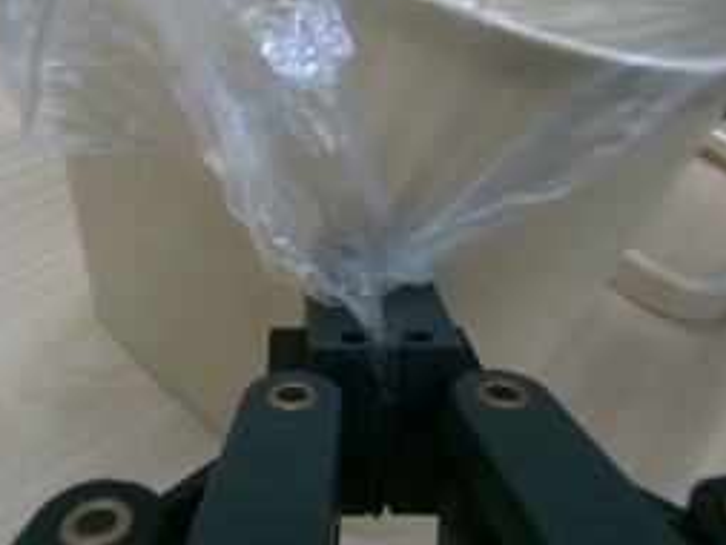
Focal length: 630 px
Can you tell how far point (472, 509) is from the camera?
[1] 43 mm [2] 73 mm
2
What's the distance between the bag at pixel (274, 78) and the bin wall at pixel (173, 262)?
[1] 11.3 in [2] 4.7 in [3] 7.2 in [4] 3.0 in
4
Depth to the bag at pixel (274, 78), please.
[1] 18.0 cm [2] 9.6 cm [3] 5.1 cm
2
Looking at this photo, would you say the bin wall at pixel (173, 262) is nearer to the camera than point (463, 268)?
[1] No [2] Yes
1
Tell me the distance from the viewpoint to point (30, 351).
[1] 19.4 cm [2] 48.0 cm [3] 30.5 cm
1
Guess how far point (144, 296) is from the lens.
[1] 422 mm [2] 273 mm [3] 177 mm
3
